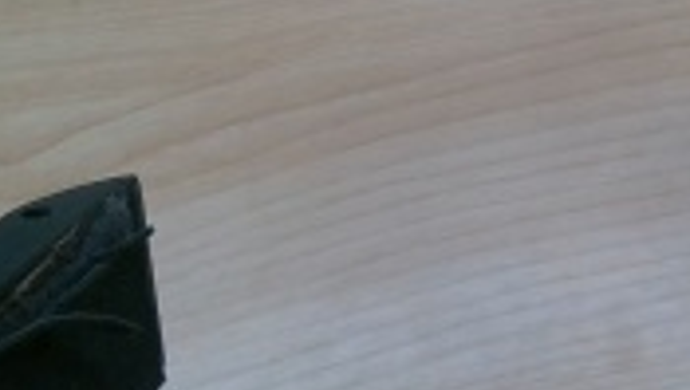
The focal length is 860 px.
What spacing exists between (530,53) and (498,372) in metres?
0.084

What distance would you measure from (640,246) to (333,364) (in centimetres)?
7.3

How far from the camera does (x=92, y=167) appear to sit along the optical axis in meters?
0.218

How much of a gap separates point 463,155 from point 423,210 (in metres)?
0.017

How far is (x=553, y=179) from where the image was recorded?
19.7cm

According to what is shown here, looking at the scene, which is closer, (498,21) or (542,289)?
(542,289)

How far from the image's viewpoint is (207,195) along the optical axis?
209 millimetres

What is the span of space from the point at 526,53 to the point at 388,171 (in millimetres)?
48

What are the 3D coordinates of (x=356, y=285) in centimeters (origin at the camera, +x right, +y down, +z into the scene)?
(0.3, 2.0, 19.3)

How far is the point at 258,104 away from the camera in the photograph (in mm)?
220

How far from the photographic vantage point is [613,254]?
18.6cm

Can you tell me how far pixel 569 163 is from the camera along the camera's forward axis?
198 millimetres

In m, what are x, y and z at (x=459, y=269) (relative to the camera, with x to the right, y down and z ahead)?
(0.026, 0.017, 0.190)

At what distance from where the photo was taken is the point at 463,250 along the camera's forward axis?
7.57 inches

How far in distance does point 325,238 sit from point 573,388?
6.5 cm

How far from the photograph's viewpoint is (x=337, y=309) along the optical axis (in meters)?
0.191

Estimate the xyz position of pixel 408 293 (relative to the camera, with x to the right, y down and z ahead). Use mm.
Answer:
(15, 22, 190)

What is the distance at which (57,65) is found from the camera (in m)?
0.235

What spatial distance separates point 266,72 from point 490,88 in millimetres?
57
